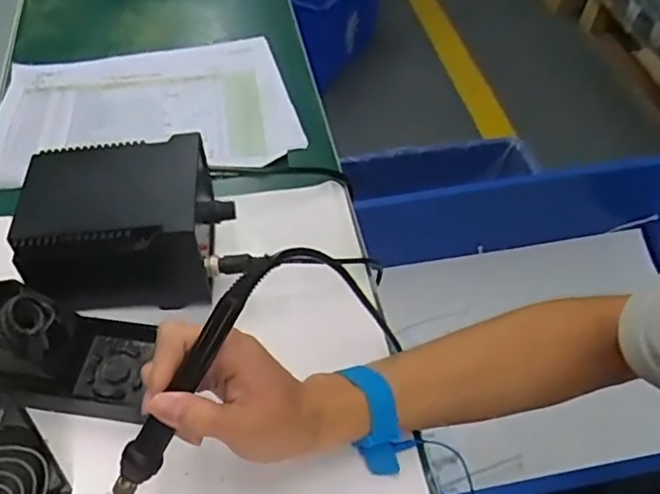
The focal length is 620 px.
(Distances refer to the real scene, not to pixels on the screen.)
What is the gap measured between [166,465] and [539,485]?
361mm

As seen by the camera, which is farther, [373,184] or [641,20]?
[641,20]

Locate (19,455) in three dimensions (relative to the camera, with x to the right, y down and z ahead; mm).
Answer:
(-166, 112, 305)

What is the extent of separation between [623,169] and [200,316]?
62.4 cm

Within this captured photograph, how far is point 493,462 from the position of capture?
2.416ft

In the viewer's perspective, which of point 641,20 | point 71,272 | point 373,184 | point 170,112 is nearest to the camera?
point 71,272

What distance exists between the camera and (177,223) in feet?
1.404

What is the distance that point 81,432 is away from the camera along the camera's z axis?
0.413 metres

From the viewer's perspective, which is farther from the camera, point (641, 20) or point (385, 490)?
point (641, 20)

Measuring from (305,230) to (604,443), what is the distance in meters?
0.436

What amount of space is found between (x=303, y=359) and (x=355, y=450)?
131 mm

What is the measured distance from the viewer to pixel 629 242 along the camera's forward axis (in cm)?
94.1

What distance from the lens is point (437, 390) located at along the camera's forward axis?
16.37 inches

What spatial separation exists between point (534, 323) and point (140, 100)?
0.470m

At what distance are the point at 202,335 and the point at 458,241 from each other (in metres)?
0.646

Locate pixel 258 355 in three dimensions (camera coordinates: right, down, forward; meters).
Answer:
(-0.041, 0.062, 0.344)

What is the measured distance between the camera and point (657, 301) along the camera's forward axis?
16.32 inches

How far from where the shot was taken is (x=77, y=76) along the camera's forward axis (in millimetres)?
676

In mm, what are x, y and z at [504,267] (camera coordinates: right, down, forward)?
(242, 32, 905)

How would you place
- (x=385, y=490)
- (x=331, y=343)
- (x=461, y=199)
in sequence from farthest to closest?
1. (x=461, y=199)
2. (x=331, y=343)
3. (x=385, y=490)

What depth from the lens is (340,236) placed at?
600mm

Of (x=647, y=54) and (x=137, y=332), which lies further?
(x=647, y=54)

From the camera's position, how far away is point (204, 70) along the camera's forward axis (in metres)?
0.704
